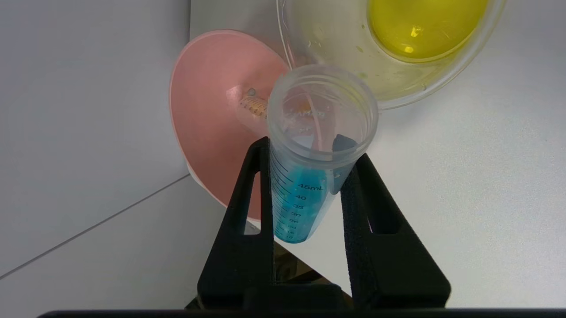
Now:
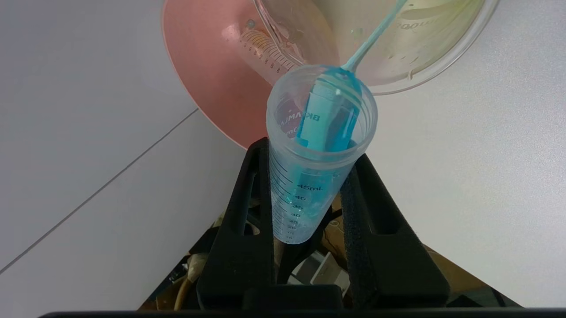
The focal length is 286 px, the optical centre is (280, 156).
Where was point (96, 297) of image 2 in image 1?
out of view
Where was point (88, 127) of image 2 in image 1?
[61, 175]
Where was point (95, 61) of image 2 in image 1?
[92, 107]
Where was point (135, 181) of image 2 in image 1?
[93, 251]
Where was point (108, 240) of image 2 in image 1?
out of view
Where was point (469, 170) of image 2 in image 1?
[466, 243]
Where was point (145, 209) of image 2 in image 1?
[94, 291]
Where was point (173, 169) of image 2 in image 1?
[139, 244]
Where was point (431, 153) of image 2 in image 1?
[426, 225]
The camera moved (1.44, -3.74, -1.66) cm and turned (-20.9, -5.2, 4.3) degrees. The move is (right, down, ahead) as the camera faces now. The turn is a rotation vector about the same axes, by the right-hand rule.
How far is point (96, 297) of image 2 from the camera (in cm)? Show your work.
Same point in image 1: out of view, so can't triangulate
Estimated depth ≈ 44.6 cm
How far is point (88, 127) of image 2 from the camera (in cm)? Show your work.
Same point in image 1: (61, 175)
Lens distortion: small
Without the rotation = (61, 175) rotated by (20.9, 5.2, -4.3) degrees = (92, 86)
Parallax in y = 86 - 127 = -41 px
Pixels from centre = 86 - 156 = -70 px
Depth = (focal length × move down - pixels from centre × move ahead) / parallax = (286 × (-3.74) - (-70) × (-1.66)) / (-41) = (-1069.64 - 116.2) / (-41) = -1185.84 / (-41) = 28.9 cm
